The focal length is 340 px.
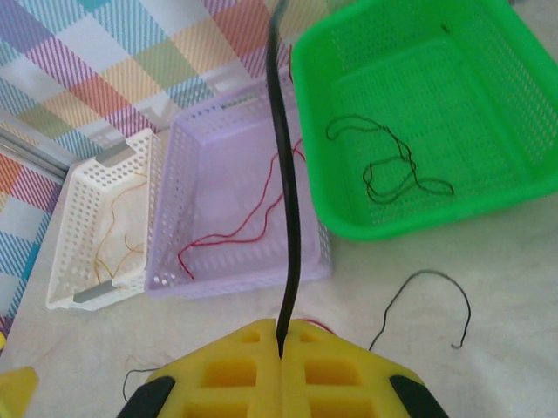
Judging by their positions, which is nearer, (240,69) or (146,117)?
(240,69)

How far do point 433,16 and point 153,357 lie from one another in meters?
0.660

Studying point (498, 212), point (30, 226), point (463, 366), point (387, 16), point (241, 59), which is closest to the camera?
point (463, 366)

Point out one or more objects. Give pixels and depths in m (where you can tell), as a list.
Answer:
- thin black cable (288, 174)
- green perforated plastic basket (488, 131): 0.429 m

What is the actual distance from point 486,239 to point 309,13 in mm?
427

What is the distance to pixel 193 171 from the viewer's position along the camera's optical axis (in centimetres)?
62.9

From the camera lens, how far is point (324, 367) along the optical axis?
72 millimetres

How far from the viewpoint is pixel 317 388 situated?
0.199 ft

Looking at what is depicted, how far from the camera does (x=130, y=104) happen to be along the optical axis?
719 millimetres

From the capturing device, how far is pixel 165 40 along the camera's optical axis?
0.590 metres

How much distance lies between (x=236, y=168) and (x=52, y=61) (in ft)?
1.313

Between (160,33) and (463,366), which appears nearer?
(463,366)

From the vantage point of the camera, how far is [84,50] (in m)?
0.607

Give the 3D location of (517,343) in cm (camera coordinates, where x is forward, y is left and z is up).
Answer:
(33.0, -23.6, -13.0)

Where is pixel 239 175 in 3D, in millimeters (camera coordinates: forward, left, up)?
(591, 61, 60)

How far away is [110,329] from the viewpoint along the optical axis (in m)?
0.571

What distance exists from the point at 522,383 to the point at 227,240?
1.289ft

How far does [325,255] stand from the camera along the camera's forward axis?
1.351 ft
